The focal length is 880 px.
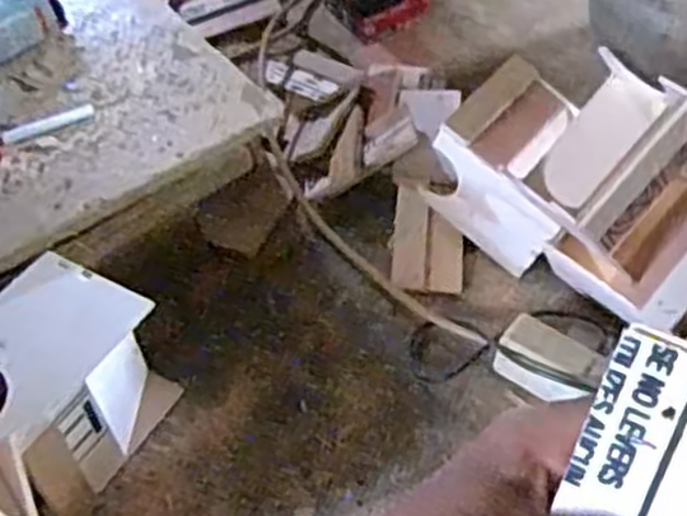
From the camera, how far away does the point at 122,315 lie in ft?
2.311

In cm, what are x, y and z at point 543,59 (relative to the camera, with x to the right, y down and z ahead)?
(25.5, -25.3, 109.5)

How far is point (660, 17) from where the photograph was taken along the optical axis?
3.042ft

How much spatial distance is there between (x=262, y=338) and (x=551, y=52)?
0.543m

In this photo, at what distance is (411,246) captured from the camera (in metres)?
0.909

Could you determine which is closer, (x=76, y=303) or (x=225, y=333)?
(x=76, y=303)

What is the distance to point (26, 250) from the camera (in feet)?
2.448

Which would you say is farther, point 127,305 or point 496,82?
point 496,82

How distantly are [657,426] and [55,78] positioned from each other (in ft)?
2.519

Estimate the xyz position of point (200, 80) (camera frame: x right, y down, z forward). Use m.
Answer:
(-0.131, -0.166, 0.852)

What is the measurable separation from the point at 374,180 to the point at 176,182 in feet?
0.740

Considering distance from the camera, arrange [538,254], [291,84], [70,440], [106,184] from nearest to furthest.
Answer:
[70,440] → [106,184] → [538,254] → [291,84]

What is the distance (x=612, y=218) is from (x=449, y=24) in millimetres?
537

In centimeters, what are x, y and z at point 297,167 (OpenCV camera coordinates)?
(-4.9, -9.9, 98.1)

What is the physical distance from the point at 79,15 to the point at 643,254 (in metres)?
0.602

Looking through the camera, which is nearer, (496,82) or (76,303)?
(76,303)

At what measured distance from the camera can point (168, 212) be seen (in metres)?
0.826

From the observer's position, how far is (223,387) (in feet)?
2.690

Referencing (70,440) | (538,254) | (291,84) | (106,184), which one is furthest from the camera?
(291,84)

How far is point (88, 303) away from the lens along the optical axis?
700 mm

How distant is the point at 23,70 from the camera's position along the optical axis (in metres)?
0.867

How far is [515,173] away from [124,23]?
0.423m

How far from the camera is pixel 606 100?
761mm
